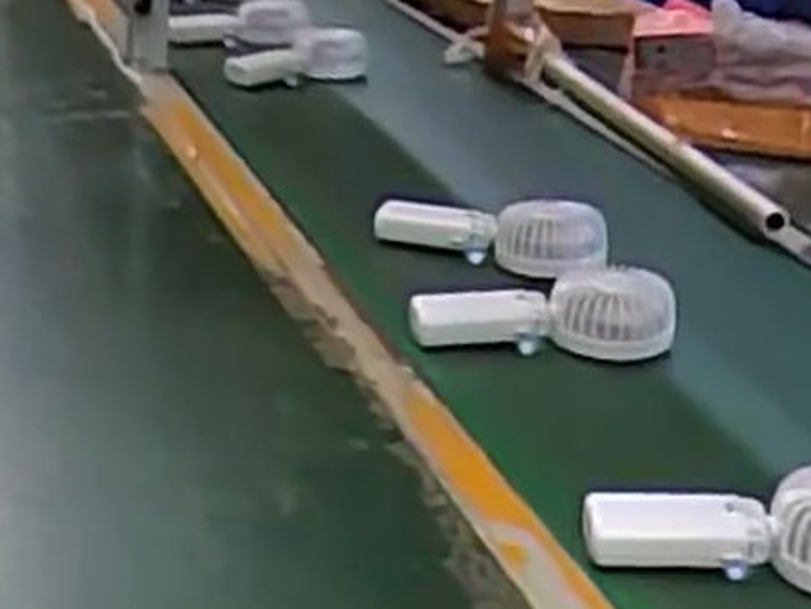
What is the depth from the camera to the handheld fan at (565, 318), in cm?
101.1
